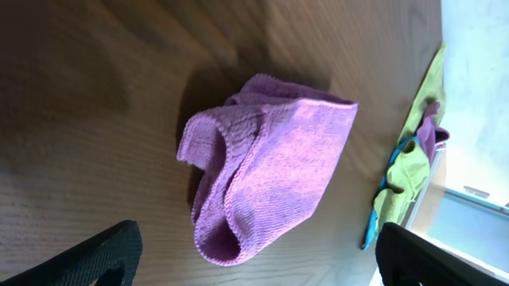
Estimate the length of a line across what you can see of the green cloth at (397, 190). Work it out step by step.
True size ≈ 20.8 cm
Edges: (375, 228), (422, 150)
Apparent size = sqrt((422 - 375)^2 + (228 - 150)^2) = 91 px
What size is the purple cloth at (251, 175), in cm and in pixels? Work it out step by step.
True size ≈ 13.0 cm
Edges: (220, 264), (284, 82)
Apparent size = sqrt((284 - 220)^2 + (264 - 82)^2) = 193 px
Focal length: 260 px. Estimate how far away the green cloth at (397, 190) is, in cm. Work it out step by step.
Depth = focal length * true size / apparent size = 260 * 20.8 / 91 = 59.4 cm
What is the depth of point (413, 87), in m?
0.51
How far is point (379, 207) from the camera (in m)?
0.56
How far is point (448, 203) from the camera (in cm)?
278.1
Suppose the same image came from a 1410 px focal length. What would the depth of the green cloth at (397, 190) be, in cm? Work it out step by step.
Depth = focal length * true size / apparent size = 1410 * 20.8 / 91 = 322.3 cm
